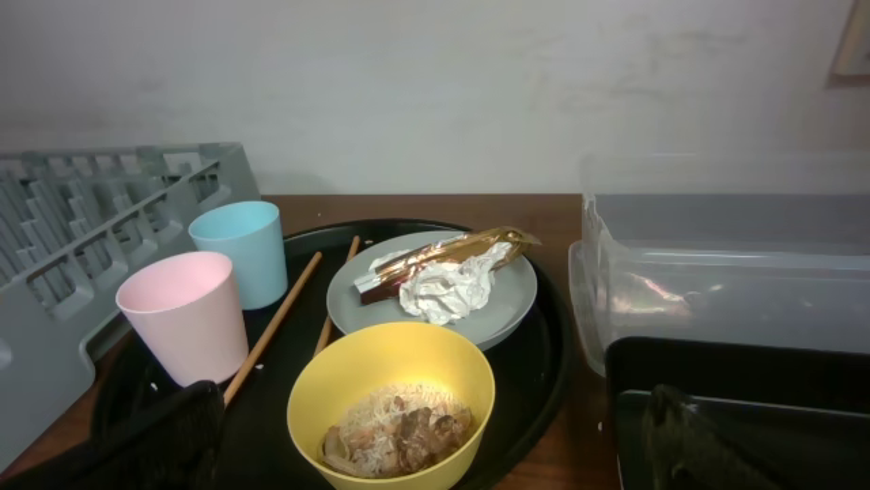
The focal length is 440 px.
To bring the gold-brown wrapper at (378,285) toward the light blue cup at (246,245), should the gripper drag it leftward in the image?
yes
With the camera's leftward direction counted as positive, is the sideways correction the gripper needs to line up with the light blue cup at (246,245) positive or negative?
positive
Would sliding the pink-white cup at (167,320) leftward in the image start closing the horizontal gap to the gold-brown wrapper at (378,285)?
no
